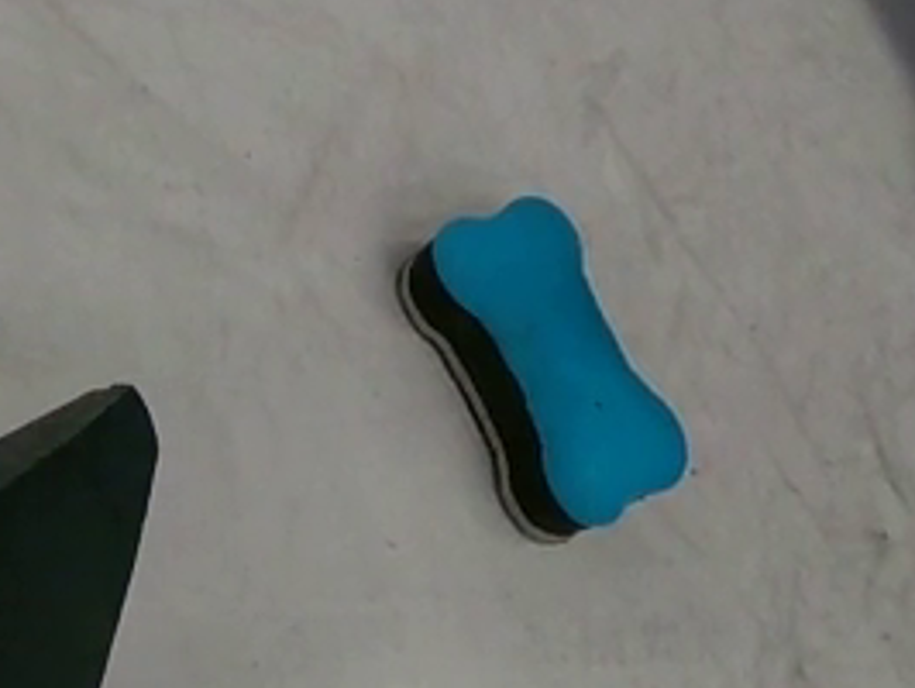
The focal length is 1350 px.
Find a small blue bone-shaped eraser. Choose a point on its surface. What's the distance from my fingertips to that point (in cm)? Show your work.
Where the fingertips would meet: pixel (537, 418), depth: about 14.9 cm
Small blue bone-shaped eraser: pixel (589, 445), depth: about 28.3 cm
Forward = object depth - fingertip depth = 28.3 - 14.9 = 13.4 cm
Right of the fingertips: about 0.9 cm
Down from the fingertips: about 2.1 cm
Distance = sqrt(forward^2 + right^2 + down^2) = sqrt(13.4^2 + 0.9^2 + 2.1^2) = 13.6 cm
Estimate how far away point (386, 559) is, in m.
0.27
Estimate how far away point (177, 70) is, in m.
0.29
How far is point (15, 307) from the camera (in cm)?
24.8
